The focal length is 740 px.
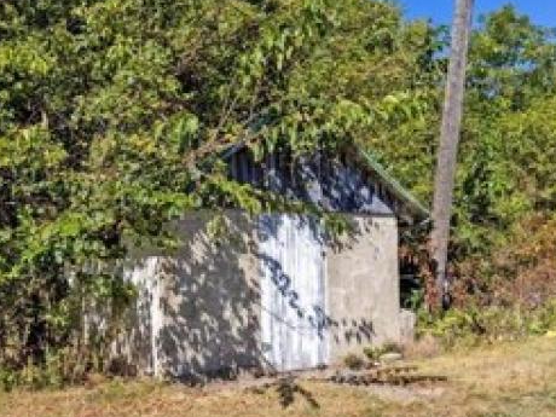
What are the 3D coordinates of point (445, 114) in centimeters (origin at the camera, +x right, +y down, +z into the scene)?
(254, -144, 1157)

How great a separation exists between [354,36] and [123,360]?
31.9ft

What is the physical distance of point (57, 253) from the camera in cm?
701

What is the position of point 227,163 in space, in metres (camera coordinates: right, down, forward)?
(-0.64, -0.54, 9.05)

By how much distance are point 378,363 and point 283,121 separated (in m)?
4.18

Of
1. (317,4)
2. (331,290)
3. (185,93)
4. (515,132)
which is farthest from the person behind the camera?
(515,132)

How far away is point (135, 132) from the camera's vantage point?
7491mm

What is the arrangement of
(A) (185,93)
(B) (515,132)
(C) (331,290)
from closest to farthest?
(A) (185,93) < (C) (331,290) < (B) (515,132)

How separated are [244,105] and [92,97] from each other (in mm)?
1591

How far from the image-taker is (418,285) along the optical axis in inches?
480

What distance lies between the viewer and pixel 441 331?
11.1 m

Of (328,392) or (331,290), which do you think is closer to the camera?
(328,392)

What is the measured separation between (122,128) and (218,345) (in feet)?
9.76

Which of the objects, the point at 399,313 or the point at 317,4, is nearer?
the point at 317,4

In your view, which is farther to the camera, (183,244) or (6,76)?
(183,244)

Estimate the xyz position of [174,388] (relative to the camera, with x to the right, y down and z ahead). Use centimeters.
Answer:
(-115, 198, 793)

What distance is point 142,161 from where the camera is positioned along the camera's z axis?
7207 millimetres

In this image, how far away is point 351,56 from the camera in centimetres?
1493

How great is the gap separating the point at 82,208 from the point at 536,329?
773cm

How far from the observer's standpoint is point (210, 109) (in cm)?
821

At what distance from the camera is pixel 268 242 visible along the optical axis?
9455 mm

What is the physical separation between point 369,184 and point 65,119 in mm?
4704

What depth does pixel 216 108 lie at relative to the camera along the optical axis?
818 centimetres
